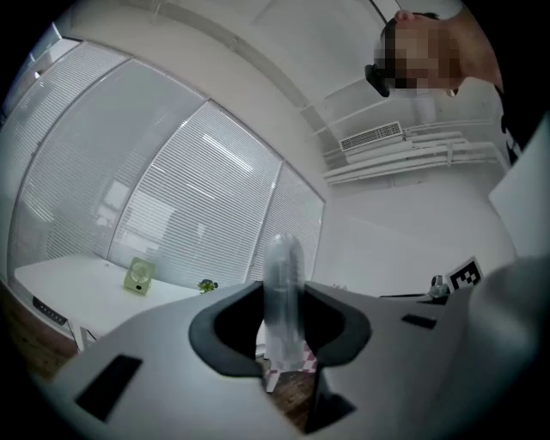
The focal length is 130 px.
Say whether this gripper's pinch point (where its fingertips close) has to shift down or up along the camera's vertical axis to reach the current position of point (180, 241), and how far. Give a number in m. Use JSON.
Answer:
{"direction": "down", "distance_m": 0.097}

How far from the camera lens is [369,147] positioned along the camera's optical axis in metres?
1.39

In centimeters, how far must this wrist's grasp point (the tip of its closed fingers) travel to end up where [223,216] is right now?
98.7

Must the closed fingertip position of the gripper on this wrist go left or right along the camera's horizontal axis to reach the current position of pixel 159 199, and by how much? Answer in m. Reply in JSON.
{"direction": "left", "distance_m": 0.787}

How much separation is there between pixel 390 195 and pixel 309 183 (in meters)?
1.28

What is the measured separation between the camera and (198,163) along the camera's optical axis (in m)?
0.86

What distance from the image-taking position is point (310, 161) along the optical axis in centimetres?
178.9

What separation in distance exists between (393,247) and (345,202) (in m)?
1.01

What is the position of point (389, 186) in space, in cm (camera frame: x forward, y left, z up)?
(160.1, -175.8, 52.1)

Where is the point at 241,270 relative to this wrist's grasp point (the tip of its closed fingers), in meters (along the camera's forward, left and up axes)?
(0.965, 0.319, -0.387)

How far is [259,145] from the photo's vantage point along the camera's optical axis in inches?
48.30

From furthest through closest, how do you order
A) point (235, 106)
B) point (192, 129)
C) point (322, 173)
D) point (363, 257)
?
point (322, 173) → point (363, 257) → point (235, 106) → point (192, 129)

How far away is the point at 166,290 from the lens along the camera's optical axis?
0.55 meters

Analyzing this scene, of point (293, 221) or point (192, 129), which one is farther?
point (293, 221)

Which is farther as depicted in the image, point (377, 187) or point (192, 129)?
point (377, 187)

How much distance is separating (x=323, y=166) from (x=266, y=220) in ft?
4.92

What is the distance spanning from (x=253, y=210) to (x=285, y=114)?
143.1cm

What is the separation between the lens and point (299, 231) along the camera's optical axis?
160.3 cm

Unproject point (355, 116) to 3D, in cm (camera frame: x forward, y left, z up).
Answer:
(137.8, -112.4, 148.5)

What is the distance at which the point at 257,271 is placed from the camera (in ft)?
3.88

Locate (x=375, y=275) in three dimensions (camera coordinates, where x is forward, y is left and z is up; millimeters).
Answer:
(1398, -1308, -733)

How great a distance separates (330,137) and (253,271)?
7.453ft

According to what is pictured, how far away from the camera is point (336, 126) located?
1639 mm

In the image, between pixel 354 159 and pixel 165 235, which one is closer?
pixel 165 235

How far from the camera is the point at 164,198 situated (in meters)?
0.71

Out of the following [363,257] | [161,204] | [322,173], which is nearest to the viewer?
[161,204]

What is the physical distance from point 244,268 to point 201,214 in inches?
23.17
